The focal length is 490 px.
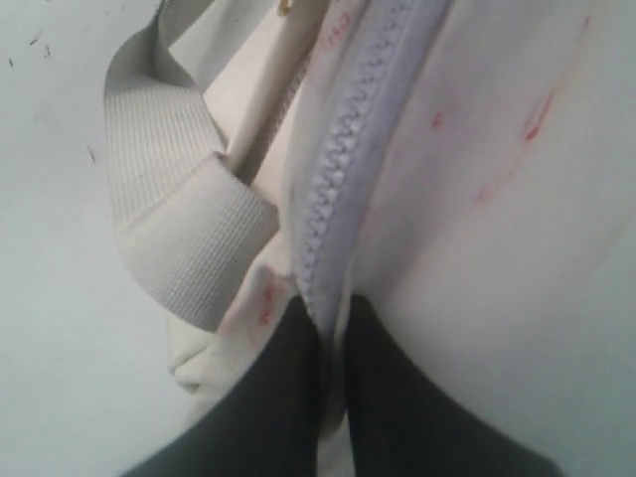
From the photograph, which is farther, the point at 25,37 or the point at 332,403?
the point at 25,37

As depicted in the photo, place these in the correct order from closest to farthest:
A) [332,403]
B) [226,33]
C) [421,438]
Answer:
[421,438] → [332,403] → [226,33]

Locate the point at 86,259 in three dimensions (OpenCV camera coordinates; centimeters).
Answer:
(-10.6, 1.9, 22.6)

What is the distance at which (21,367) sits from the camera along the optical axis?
0.761 ft

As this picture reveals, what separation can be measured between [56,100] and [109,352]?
0.390ft

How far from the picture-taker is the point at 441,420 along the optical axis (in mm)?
68

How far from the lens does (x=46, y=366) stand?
23.0cm

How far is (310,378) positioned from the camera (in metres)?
0.08

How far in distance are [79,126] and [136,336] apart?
0.10 metres

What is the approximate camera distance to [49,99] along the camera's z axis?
0.23 meters

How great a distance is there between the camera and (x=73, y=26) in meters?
0.23

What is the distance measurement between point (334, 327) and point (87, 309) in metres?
0.17

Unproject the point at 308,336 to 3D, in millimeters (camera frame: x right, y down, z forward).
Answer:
(-2, 23, 97)

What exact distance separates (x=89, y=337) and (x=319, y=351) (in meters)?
0.17

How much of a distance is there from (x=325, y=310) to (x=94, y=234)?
15.8 cm

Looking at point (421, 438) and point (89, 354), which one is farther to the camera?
point (89, 354)

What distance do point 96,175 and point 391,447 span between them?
203mm

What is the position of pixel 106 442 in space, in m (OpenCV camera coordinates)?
(-0.095, 0.101, 0.223)

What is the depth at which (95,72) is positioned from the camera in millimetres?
227

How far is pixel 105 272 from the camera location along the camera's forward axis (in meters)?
0.22

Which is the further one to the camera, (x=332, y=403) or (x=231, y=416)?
(x=332, y=403)

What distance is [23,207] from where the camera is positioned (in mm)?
234

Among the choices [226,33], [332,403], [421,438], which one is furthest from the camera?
[226,33]
